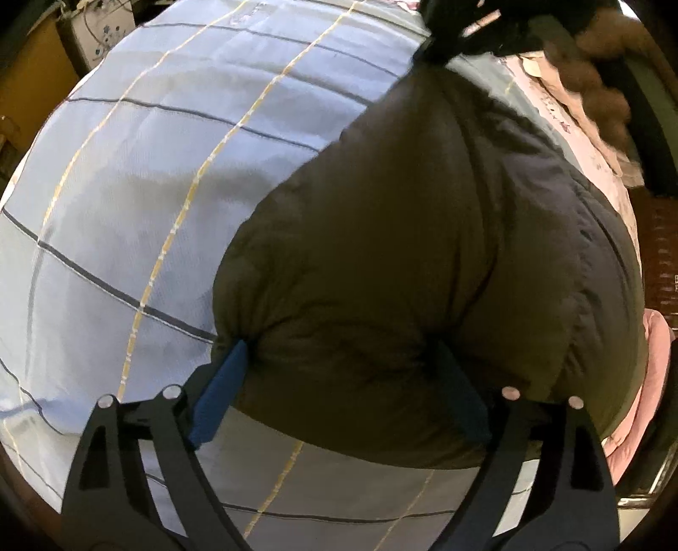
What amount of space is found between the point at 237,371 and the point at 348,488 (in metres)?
0.18

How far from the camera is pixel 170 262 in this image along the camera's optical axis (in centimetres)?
15.5

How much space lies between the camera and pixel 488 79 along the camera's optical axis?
308 millimetres

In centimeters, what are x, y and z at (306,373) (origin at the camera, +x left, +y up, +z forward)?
(1.6, -4.8, 11.5)

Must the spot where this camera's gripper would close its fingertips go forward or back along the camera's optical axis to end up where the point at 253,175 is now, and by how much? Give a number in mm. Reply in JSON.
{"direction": "forward", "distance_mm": 50}

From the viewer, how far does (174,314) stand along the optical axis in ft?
0.50

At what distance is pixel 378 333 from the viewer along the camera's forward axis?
0.11 metres

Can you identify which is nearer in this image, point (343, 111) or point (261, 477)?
point (261, 477)

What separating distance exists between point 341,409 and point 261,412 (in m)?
0.04

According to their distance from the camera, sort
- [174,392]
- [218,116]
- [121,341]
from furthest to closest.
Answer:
1. [218,116]
2. [121,341]
3. [174,392]

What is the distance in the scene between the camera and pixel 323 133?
20.2cm

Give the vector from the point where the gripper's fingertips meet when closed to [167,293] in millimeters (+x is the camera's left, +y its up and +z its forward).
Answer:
(119, 19, 21)

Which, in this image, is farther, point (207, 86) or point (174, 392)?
point (207, 86)

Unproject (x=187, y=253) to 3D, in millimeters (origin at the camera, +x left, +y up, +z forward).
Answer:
(106, 12, 160)

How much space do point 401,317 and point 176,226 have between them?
16.1 centimetres

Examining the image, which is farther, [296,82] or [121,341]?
[296,82]

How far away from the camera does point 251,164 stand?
181 millimetres

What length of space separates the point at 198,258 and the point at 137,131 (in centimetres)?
14.4

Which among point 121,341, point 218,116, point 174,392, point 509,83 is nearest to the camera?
point 174,392

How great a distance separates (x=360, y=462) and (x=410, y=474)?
6.4cm

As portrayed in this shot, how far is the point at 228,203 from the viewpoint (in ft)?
0.57

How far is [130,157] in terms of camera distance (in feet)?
0.50

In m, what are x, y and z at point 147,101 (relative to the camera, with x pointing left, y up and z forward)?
(0.189, 0.166, 0.160)

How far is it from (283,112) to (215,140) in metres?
0.07

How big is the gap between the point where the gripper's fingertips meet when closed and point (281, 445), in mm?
114

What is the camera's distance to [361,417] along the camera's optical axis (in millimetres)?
109

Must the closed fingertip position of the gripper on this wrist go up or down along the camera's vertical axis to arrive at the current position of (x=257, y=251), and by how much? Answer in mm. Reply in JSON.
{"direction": "up", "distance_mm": 44}
